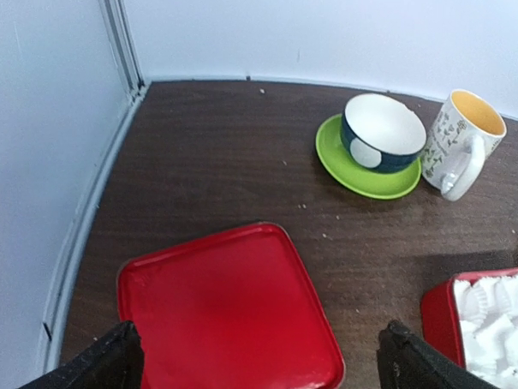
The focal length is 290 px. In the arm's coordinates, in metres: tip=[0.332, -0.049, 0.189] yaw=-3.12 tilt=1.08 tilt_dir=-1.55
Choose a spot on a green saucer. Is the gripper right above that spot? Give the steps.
Green saucer: at (371, 183)
Spot straight below the gripper: (258, 366)
Gap right in the image ≈ 0.139 m
Gap up in the image ≈ 0.202 m
Image right, in the arm's axes = (cos(yaw), sin(yaw)) = (cos(-3.12), sin(-3.12)) = (-1.000, -0.022)
Image up, in the arm's axes = (-sin(yaw), cos(yaw)) = (0.022, -1.000)
Move = gap right * image right + gap up * image up = 0.139 * (-1.000, -0.022) + 0.202 * (0.022, -1.000) = (-0.135, -0.205) m
New position = tip + move = (0.332, -0.049) + (-0.135, -0.205) = (0.197, -0.254) m
Distance to move = sqrt((-0.135)^2 + (-0.205)^2) = 0.245 m
Lined up (within 0.02 m)? 0.245 >= 0.02, so no
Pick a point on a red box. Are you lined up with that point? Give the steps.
Red box: at (439, 308)
Spot straight below the gripper: (258, 366)
Gap right in the image ≈ 0.176 m
Gap up in the image ≈ 0.035 m
Image right, in the arm's axes = (cos(yaw), sin(yaw)) = (cos(-3.12), sin(-3.12)) = (-1.000, -0.022)
Image up, in the arm's axes = (-sin(yaw), cos(yaw)) = (0.022, -1.000)
Move = gap right * image right + gap up * image up = 0.176 * (-1.000, -0.022) + 0.035 * (0.022, -1.000) = (-0.175, -0.039) m
New position = tip + move = (0.332, -0.049) + (-0.175, -0.039) = (0.157, -0.088) m
Distance to move = sqrt((-0.175)^2 + (-0.039)^2) = 0.179 m
Lined up (within 0.02 m)? 0.179 >= 0.02, so no
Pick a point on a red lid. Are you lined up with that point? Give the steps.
Red lid: at (224, 308)
Spot straight below the gripper: (258, 366)
Gap right in the image ≈ -0.033 m
Gap up in the image ≈ 0.057 m
Image right, in the arm's axes = (cos(yaw), sin(yaw)) = (cos(-3.12), sin(-3.12)) = (-1.000, -0.022)
Image up, in the arm's axes = (-sin(yaw), cos(yaw)) = (0.022, -1.000)
Move = gap right * image right + gap up * image up = -0.033 * (-1.000, -0.022) + 0.057 * (0.022, -1.000) = (0.034, -0.056) m
New position = tip + move = (0.332, -0.049) + (0.034, -0.056) = (0.366, -0.105) m
Distance to move = sqrt(0.034^2 + (-0.056)^2) = 0.066 m
Lined up (within 0.02 m)? 0.066 >= 0.02, so no
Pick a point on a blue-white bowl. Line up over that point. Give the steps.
Blue-white bowl: at (384, 135)
Spot straight below the gripper: (258, 366)
Gap right in the image ≈ 0.167 m
Gap up in the image ≈ 0.262 m
Image right, in the arm's axes = (cos(yaw), sin(yaw)) = (cos(-3.12), sin(-3.12)) = (-1.000, -0.022)
Image up, in the arm's axes = (-sin(yaw), cos(yaw)) = (0.022, -1.000)
Move = gap right * image right + gap up * image up = 0.167 * (-1.000, -0.022) + 0.262 * (0.022, -1.000) = (-0.161, -0.266) m
New position = tip + move = (0.332, -0.049) + (-0.161, -0.266) = (0.171, -0.315) m
Distance to move = sqrt((-0.161)^2 + (-0.266)^2) = 0.311 m
Lined up to begin with (within 0.02 m)? 0.311 >= 0.02, so no
